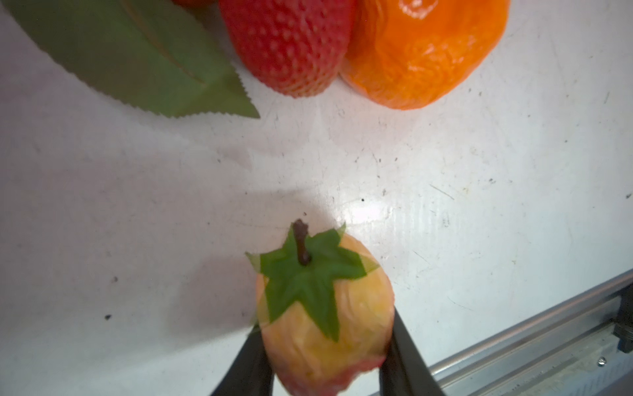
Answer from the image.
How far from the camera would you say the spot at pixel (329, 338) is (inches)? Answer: around 2.6 inches
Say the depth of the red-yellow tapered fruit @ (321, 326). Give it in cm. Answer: around 6.8 centimetres
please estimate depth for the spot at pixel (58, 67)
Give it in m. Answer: around 0.073 metres
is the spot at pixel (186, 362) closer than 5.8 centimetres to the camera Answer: no
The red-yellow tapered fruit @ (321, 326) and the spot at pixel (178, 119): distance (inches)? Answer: around 3.4 inches
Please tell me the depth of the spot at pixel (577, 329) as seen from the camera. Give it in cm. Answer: around 20.5 centimetres
